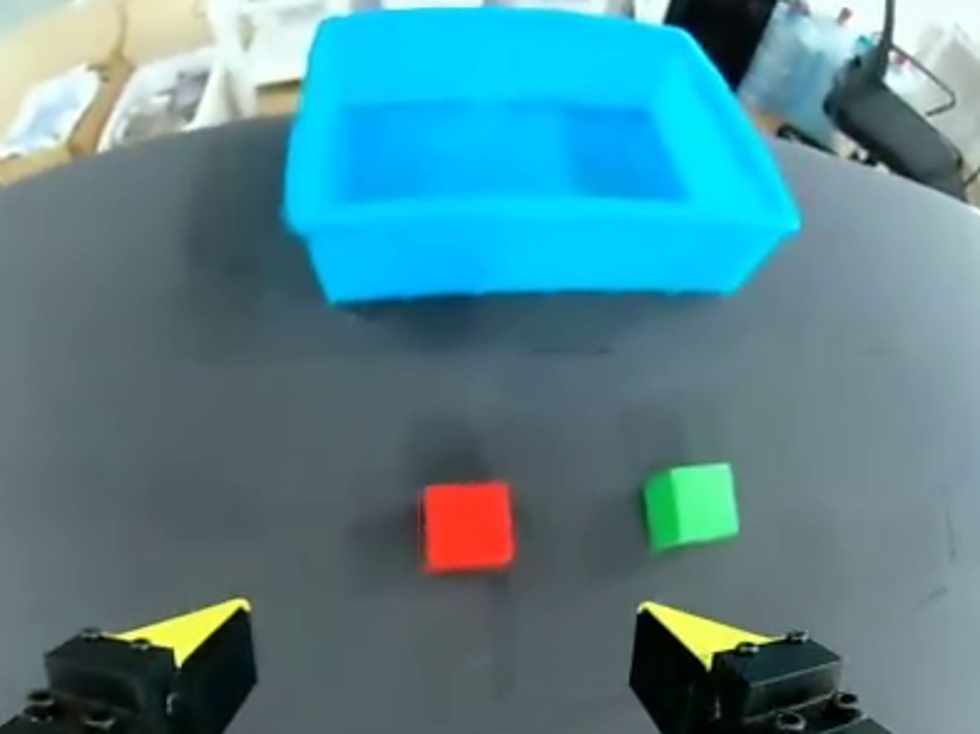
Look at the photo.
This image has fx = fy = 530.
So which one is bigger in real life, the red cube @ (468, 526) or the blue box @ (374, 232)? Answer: blue box
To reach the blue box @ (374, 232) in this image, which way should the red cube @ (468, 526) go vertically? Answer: up
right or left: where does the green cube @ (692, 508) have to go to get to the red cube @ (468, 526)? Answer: left
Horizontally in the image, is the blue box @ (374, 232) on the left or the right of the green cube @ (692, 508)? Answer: left
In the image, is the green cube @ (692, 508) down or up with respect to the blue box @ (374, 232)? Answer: down
